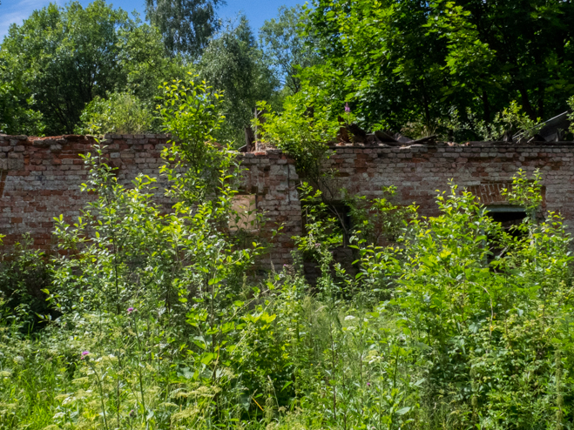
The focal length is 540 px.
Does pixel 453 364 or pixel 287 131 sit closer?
pixel 453 364

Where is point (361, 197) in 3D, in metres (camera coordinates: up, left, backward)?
(0.29, -1.19, -8.76)

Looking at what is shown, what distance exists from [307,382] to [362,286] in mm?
4075

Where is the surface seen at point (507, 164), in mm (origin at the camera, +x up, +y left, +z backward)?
(883, -3821, -9466)

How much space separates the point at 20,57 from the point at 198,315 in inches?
1017

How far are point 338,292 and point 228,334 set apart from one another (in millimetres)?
3278

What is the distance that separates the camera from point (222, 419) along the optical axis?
3.34 metres

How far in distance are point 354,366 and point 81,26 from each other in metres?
29.5

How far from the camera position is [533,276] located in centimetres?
424

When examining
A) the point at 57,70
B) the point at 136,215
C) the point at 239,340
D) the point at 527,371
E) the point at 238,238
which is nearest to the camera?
the point at 527,371

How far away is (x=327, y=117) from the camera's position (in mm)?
13914

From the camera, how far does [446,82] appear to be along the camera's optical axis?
1277 cm

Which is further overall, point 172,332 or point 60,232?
point 60,232

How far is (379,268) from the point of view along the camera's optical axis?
621 centimetres

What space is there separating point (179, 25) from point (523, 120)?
21.8 m

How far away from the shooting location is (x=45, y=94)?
26.8 m

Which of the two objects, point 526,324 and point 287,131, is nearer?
point 526,324

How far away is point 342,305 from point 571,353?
323 cm

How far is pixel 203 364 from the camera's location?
9.93 ft

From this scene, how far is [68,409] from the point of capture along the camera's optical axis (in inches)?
108

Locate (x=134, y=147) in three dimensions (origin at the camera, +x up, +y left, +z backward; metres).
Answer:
(1.00, 2.26, -7.88)

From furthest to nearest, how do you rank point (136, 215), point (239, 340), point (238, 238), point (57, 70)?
point (57, 70)
point (238, 238)
point (136, 215)
point (239, 340)

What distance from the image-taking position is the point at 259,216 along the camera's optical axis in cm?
773
